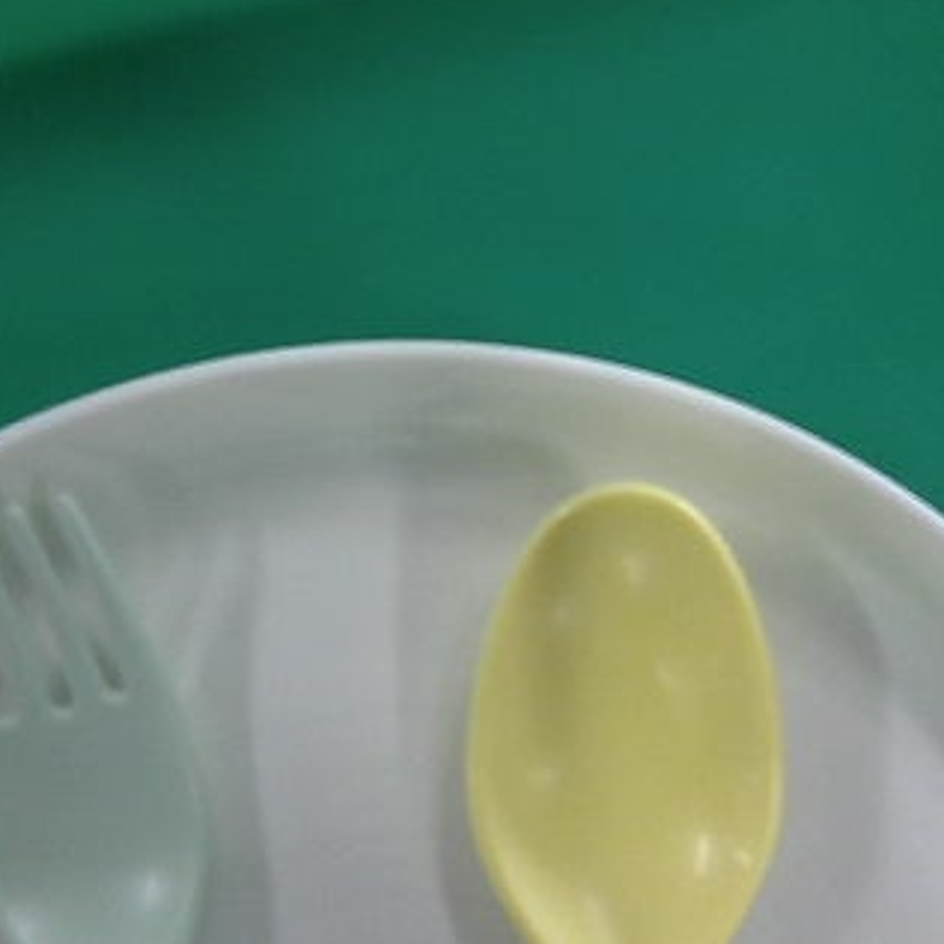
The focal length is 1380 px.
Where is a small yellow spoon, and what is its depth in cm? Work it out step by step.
Position in the image: (623, 725)
Endpoints: (472, 804), (778, 804)
Size in the image = 778 − 472 = 306 px
Real size ≈ 3.2 cm
Distance from the camera = focal length × real size ÷ size in the image = 1380 × 3.2 ÷ 306 = 14.4 cm
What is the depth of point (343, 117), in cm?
15.8
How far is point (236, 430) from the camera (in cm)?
14.3
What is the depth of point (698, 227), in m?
0.162
